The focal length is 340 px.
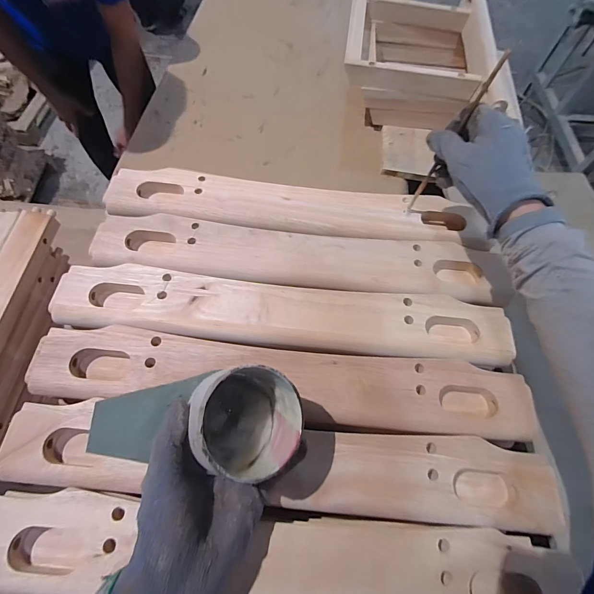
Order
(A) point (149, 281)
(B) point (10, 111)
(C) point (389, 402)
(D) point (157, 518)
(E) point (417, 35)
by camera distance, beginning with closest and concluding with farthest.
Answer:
(D) point (157, 518)
(C) point (389, 402)
(A) point (149, 281)
(E) point (417, 35)
(B) point (10, 111)

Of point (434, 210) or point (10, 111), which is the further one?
point (10, 111)

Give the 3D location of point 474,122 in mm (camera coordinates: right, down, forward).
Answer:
(164, -161, 317)

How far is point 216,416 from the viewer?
0.280 meters

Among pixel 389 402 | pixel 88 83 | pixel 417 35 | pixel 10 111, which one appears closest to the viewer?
pixel 389 402

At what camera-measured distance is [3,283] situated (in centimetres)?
42.0

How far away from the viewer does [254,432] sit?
0.289m

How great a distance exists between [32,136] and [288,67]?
1.574 meters

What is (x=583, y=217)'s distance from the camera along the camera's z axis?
616 millimetres

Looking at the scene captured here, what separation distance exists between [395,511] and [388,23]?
109.4 centimetres

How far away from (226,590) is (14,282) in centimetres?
41.2

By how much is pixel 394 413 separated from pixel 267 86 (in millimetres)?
899

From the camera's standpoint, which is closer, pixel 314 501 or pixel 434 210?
pixel 314 501

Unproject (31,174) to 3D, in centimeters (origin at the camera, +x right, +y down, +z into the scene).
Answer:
(-122.2, -56.4, 157.9)

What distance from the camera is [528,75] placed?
211.2cm

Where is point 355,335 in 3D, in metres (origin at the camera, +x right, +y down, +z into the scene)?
(0.062, 0.040, 0.362)

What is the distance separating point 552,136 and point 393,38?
152.7cm

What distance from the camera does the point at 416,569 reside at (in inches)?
10.75

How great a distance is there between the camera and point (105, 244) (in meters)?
0.404

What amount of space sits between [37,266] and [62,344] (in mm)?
175

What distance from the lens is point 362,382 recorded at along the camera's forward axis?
1.124ft

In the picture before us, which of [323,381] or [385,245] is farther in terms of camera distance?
[385,245]

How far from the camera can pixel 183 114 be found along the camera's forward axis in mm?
844
